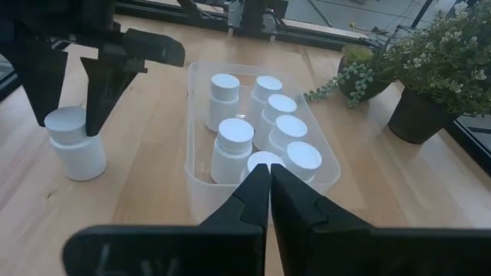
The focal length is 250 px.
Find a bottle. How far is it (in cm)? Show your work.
Location: (79, 149)
Edges: (59, 108), (94, 177)
Size in pixels = √((94 − 59)² + (177 − 108)²) = 77 px
Physical size ≈ 7.6 cm
Distance = focal length × physical size ÷ size in pixels = 250 × 7.6 ÷ 77 = 24.7 cm
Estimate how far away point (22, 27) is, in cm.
19.2
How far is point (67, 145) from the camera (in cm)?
22.1
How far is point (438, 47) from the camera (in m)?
0.303
